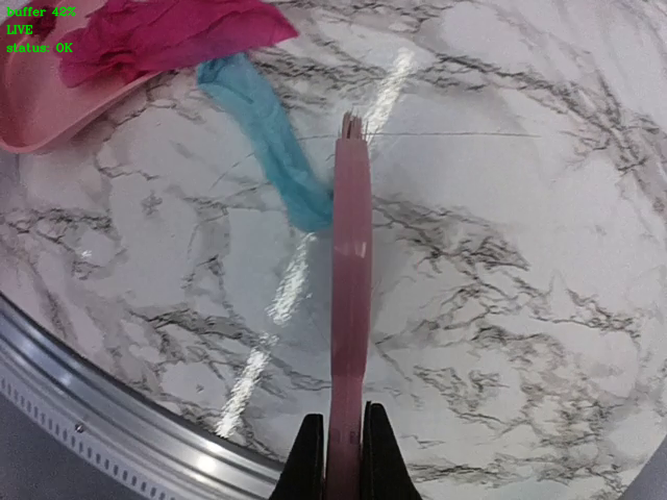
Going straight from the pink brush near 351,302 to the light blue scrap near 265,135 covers 15 cm.
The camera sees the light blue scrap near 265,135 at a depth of 21 cm.
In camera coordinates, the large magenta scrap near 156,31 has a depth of 19 cm.
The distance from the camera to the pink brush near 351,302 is 9 cm.
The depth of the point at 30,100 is 19 cm.
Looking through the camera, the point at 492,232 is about 21 cm away.
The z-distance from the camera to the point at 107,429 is 26 cm.
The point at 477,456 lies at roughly 24 cm from the camera.
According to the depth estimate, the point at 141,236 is 22 cm from the camera.
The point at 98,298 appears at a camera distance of 23 cm.
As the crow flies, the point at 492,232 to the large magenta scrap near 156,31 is 25 cm.
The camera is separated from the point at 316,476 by 6 cm.
